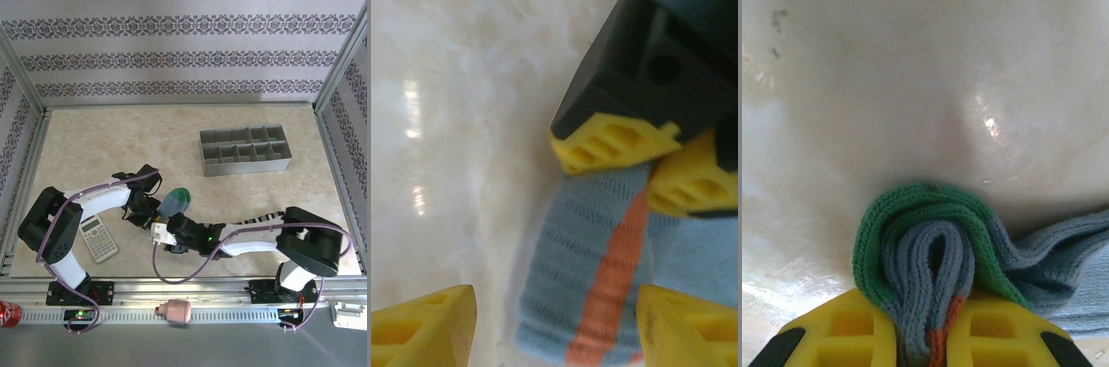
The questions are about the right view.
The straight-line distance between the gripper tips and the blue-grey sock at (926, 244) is 1 inch.
